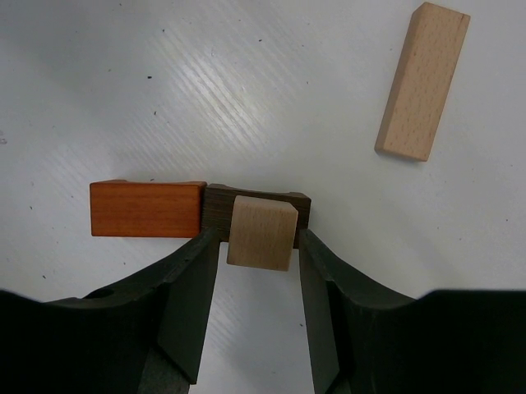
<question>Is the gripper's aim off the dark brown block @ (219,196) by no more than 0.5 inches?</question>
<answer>No.</answer>
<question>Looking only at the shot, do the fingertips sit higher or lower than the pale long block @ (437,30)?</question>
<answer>In the shot, the fingertips appear lower than the pale long block @ (437,30).</answer>
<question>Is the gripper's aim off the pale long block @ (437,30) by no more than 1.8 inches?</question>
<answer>No.</answer>
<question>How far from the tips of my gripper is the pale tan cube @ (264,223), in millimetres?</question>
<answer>Roughly 7 millimetres.</answer>
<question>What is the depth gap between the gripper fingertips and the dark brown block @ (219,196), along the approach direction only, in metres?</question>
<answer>0.031 metres forward.</answer>
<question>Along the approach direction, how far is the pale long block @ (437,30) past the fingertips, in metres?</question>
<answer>0.113 metres or so.</answer>
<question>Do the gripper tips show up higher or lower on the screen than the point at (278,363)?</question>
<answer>In the image, the gripper tips appear higher than the point at (278,363).</answer>
